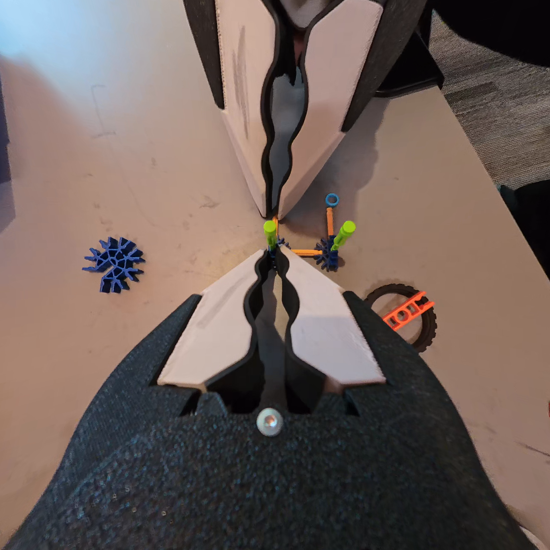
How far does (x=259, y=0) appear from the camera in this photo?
0.09 meters

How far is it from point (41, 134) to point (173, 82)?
0.359ft

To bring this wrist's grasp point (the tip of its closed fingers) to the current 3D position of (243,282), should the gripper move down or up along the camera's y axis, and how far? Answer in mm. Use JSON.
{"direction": "down", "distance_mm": 19}

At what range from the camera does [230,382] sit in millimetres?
67

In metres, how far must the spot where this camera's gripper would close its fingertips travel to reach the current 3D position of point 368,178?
0.09

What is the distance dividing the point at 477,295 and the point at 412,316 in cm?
5.2

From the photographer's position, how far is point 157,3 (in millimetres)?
206

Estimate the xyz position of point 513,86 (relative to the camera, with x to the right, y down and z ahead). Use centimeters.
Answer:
(107.7, -84.9, 104.1)

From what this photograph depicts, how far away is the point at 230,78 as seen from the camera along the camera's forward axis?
105 millimetres

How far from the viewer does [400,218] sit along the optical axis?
0.528 ft

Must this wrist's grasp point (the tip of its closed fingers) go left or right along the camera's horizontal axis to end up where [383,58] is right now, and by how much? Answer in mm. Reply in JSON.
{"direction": "right", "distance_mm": 43}

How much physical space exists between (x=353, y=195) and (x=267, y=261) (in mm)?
84

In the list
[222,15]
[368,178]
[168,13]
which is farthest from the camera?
[168,13]

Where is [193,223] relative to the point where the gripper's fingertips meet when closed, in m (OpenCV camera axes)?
(-0.058, -0.021, 0.011)

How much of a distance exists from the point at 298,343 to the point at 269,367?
0.08 metres

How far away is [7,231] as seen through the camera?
16.4 centimetres

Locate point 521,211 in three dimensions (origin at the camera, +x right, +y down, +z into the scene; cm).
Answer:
(27.7, -7.1, 25.9)

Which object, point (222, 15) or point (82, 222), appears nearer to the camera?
point (222, 15)

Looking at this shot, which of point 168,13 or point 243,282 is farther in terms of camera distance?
point 168,13

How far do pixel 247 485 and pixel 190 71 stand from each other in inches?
10.30

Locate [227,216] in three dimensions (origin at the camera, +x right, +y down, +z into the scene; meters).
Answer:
(-0.034, -0.042, 0.164)

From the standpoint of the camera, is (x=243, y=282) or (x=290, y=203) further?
(x=290, y=203)

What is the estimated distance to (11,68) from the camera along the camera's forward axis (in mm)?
193

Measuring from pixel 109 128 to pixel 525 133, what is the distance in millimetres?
1527

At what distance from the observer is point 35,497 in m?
0.13

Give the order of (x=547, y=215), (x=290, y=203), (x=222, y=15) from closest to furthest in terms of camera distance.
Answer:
1. (x=222, y=15)
2. (x=290, y=203)
3. (x=547, y=215)

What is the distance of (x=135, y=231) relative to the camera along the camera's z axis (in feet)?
0.53
